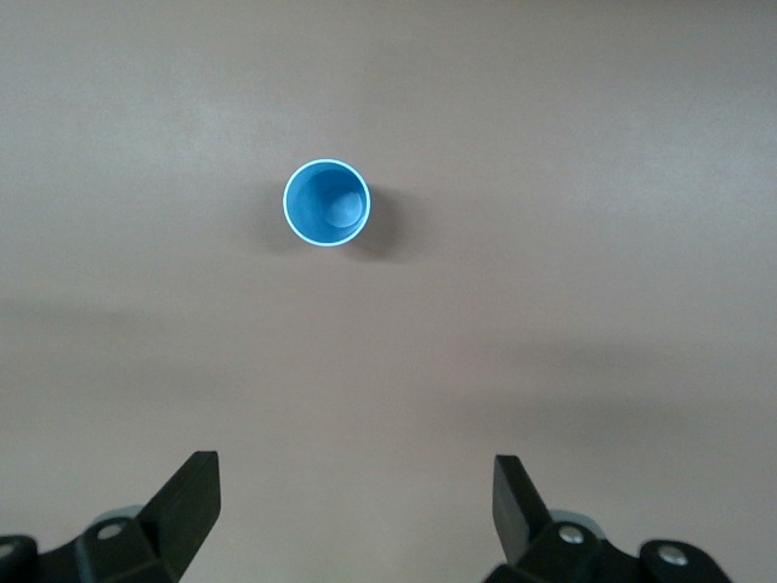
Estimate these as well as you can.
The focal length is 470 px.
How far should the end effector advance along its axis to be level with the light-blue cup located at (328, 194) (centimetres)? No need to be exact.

38 cm

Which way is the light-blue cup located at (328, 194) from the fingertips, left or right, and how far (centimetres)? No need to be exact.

left by 6 cm

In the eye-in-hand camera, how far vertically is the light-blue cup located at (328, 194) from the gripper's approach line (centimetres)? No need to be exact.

up by 13 cm

